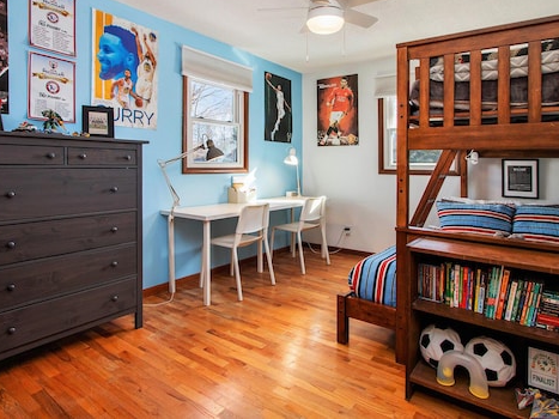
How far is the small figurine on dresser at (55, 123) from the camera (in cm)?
235.2
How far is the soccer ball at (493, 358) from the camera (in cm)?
167.9
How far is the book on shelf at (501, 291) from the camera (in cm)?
163.3
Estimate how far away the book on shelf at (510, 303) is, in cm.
161.3
